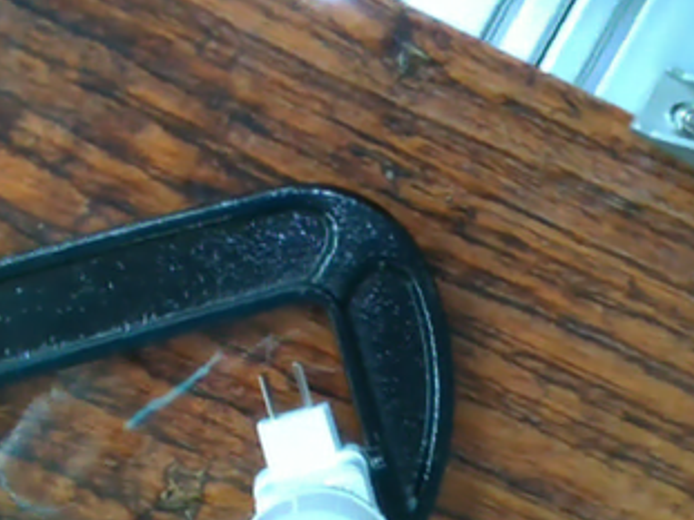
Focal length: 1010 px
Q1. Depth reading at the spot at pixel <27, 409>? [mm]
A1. around 377 mm

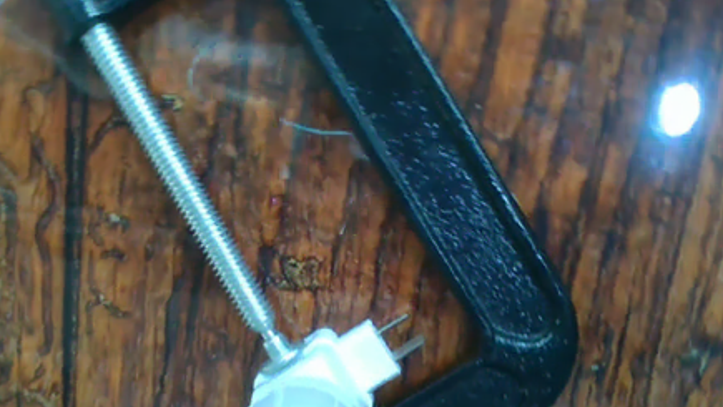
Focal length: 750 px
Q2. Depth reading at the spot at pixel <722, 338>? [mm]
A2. around 353 mm

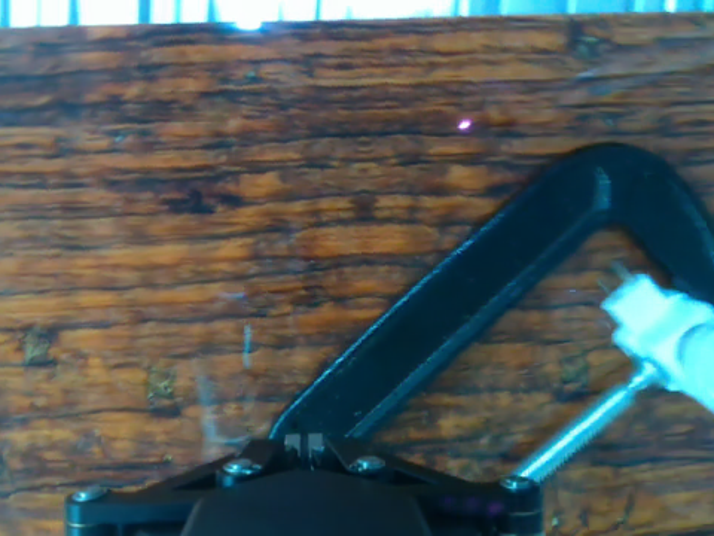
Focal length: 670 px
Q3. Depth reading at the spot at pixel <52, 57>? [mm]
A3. around 375 mm

